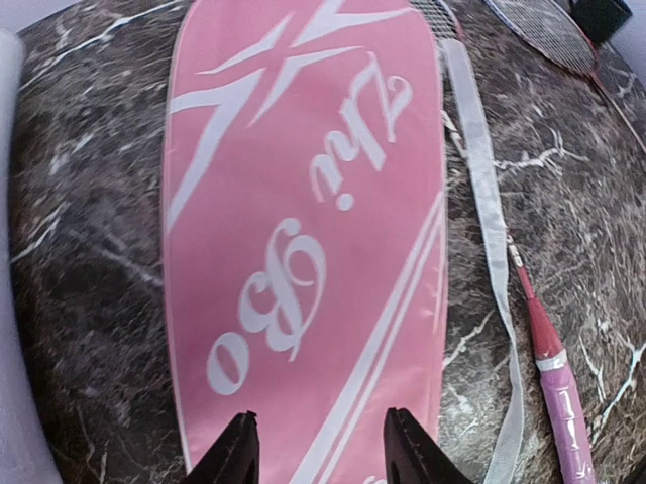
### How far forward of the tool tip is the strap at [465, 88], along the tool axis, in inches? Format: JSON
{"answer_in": 9.7}

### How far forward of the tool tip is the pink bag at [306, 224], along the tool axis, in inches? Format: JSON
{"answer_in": 5.4}

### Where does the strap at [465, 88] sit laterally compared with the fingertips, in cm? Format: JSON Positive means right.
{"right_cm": 13.4}

